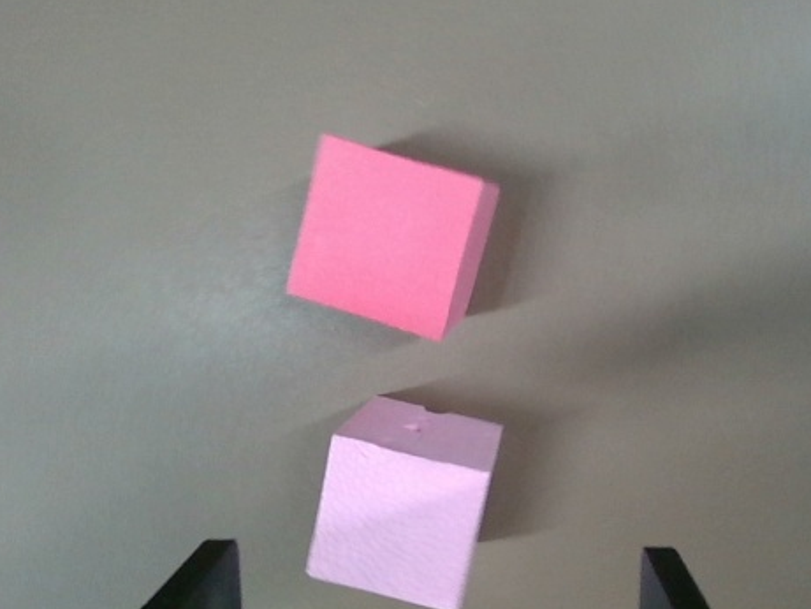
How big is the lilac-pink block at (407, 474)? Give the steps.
True size ~ 7.8 cm
Edges: (380, 594), (423, 408)
Apparent size = sqrt((423 - 380)**2 + (594 - 408)**2) = 191 px
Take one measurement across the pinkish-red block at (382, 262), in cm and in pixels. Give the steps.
True size ~ 5.7 cm
Edges: (367, 317), (411, 161)
Apparent size = sqrt((411 - 367)**2 + (317 - 161)**2) = 162 px
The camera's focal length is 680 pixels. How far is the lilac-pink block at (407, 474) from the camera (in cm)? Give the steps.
Depth = focal length * true size / apparent size = 680 * 7.8 / 191 = 27.8 cm
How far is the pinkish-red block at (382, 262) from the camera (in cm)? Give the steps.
Depth = focal length * true size / apparent size = 680 * 5.7 / 162 = 23.9 cm
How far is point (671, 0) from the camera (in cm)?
27.5
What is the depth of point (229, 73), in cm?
29.8
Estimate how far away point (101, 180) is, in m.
0.312
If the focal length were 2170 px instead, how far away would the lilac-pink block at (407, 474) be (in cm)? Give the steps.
Depth = focal length * true size / apparent size = 2170 * 7.8 / 191 = 88.6 cm
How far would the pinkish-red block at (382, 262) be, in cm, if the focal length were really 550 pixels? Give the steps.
Depth = focal length * true size / apparent size = 550 * 5.7 / 162 = 19.4 cm
